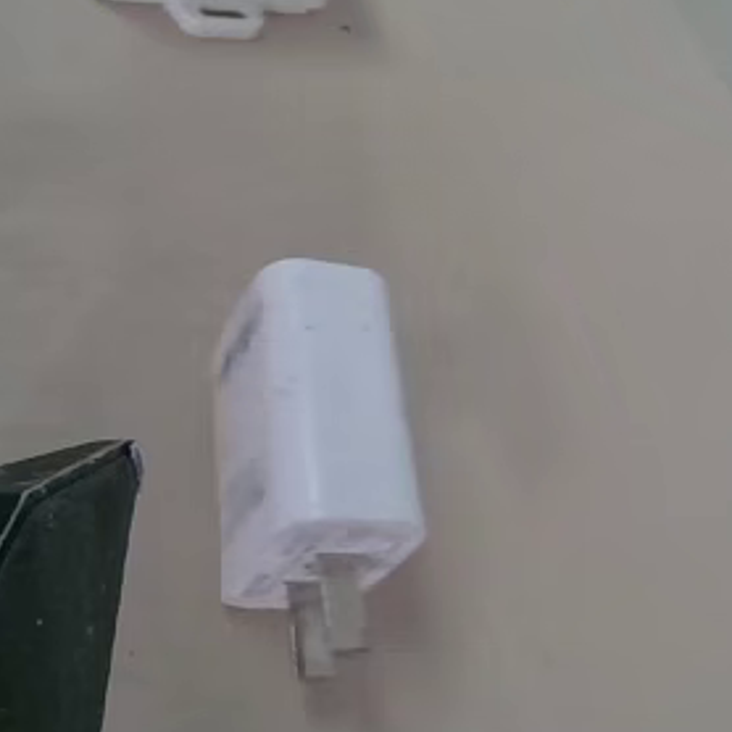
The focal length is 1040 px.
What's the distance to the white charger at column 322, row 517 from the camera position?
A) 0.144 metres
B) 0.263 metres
A) 0.144 metres
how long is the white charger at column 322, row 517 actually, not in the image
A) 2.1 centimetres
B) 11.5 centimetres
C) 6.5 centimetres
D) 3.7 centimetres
C) 6.5 centimetres
